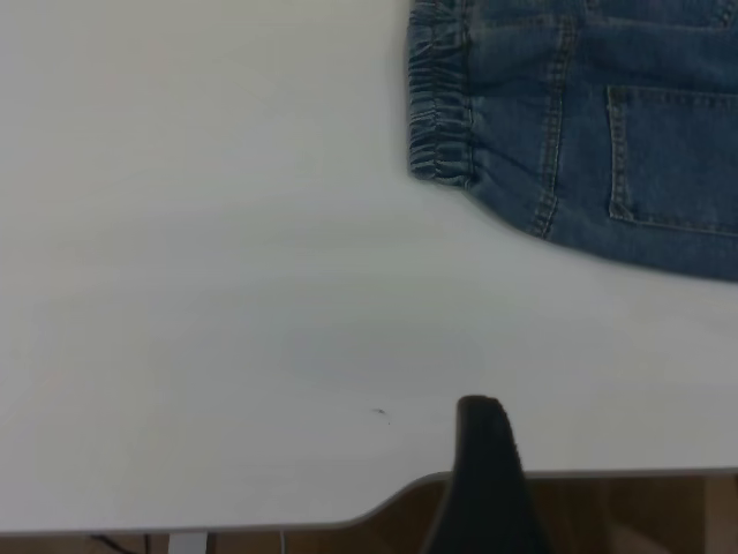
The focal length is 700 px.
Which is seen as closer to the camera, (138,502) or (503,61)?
(138,502)

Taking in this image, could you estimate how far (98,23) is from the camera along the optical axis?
52.8cm

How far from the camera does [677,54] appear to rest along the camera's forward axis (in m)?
0.492

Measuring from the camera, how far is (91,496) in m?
0.349

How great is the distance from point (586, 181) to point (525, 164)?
0.040 metres

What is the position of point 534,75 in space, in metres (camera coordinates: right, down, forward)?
(0.107, -0.142, 0.482)

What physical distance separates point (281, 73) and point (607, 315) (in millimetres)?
281

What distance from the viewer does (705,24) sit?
0.507 metres

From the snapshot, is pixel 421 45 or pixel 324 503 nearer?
pixel 324 503

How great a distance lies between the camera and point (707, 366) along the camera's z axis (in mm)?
403

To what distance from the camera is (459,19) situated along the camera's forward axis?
495 mm

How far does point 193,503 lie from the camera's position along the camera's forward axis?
349 millimetres

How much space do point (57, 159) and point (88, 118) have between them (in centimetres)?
3.9

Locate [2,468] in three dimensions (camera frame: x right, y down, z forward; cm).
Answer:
(-18.6, 9.1, 35.5)

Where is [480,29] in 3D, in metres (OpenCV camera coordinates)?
(0.071, -0.175, 0.486)

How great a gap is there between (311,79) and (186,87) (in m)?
0.088

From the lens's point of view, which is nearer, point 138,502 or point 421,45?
point 138,502

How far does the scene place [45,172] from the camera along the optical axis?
1.494 feet

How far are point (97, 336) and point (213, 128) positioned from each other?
16.6 centimetres

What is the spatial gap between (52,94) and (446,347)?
324 millimetres

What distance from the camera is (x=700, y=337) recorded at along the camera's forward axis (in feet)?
1.356
